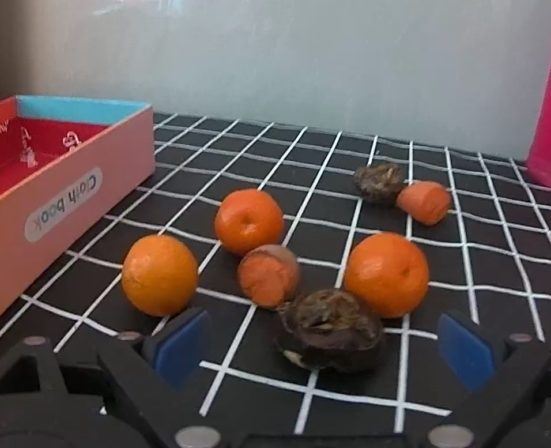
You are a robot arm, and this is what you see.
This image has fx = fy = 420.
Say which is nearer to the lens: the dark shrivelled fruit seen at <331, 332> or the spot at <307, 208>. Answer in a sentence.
When the dark shrivelled fruit seen at <331, 332> and the spot at <307, 208> are compared by distance to the camera, the closer is the dark shrivelled fruit seen at <331, 332>.

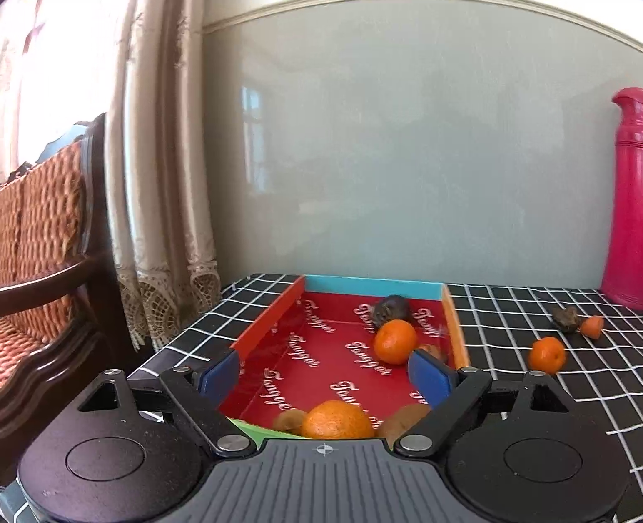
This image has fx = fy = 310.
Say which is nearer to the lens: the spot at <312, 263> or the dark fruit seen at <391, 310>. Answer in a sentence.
When the spot at <312, 263> and the dark fruit seen at <391, 310> are compared by distance to the camera, the closer is the dark fruit seen at <391, 310>.

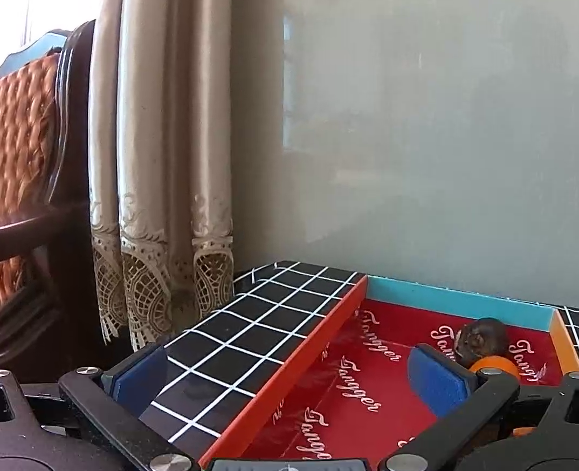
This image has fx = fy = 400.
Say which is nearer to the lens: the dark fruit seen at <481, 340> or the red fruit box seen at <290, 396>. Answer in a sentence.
When the dark fruit seen at <481, 340> and the red fruit box seen at <290, 396> are compared by distance to the camera, the closer is the red fruit box.

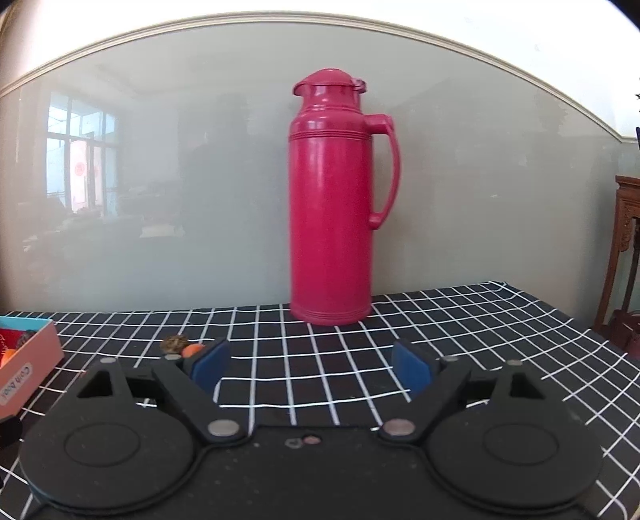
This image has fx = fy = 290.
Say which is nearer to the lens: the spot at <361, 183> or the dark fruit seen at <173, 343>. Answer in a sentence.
When the spot at <361, 183> and the dark fruit seen at <173, 343> are compared by distance to the camera, the closer is the dark fruit seen at <173, 343>.

